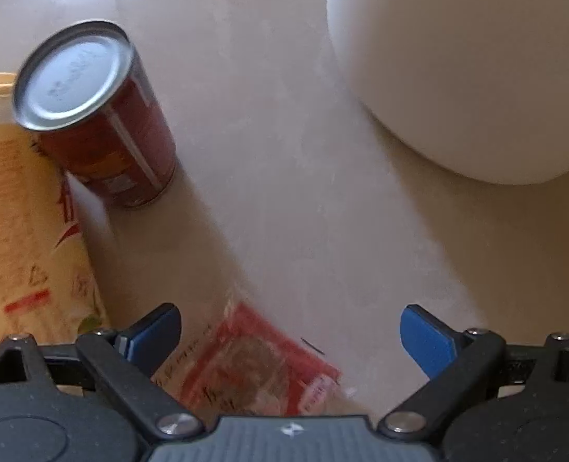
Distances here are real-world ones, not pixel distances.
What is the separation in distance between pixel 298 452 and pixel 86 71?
0.139 meters

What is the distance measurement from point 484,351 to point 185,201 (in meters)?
0.158

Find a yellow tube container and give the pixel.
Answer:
(4, 212)

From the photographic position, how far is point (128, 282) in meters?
0.186

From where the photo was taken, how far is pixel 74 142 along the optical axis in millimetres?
127

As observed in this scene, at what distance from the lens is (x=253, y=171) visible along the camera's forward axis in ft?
0.665

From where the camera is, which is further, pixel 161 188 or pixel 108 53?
pixel 161 188

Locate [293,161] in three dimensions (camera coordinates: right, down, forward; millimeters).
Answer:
(5, -37, 206)

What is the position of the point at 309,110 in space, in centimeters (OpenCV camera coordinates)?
(1.4, -6.8, 21.4)

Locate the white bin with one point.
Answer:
(520, 24)

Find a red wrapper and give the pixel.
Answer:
(249, 368)

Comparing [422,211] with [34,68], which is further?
[422,211]

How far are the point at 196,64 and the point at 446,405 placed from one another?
0.719 feet

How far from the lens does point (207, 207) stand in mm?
197

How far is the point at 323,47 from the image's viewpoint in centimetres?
22.6

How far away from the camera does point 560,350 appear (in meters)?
0.077

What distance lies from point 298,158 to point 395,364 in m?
0.123

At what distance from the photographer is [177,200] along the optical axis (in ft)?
0.646

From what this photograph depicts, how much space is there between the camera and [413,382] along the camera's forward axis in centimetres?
19.4

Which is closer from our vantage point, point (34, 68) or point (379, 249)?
point (34, 68)

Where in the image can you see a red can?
[103,123]
